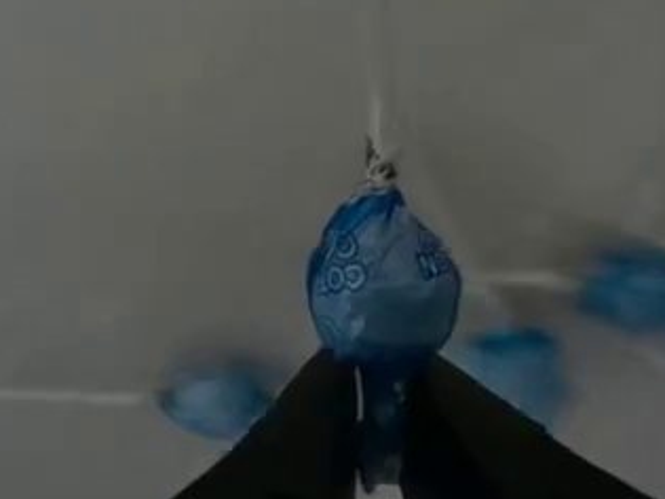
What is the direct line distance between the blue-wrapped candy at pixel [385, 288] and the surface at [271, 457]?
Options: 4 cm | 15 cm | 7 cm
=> 4 cm
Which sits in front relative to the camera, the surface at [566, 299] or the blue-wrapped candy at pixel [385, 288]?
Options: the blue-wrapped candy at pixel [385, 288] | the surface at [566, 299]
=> the blue-wrapped candy at pixel [385, 288]
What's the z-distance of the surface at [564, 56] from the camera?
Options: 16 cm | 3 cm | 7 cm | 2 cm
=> 16 cm
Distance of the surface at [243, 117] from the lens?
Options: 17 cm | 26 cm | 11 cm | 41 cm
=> 17 cm
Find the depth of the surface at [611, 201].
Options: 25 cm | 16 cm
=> 16 cm
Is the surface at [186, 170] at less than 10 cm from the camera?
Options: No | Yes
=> No
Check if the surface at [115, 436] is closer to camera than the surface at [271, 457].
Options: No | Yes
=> No
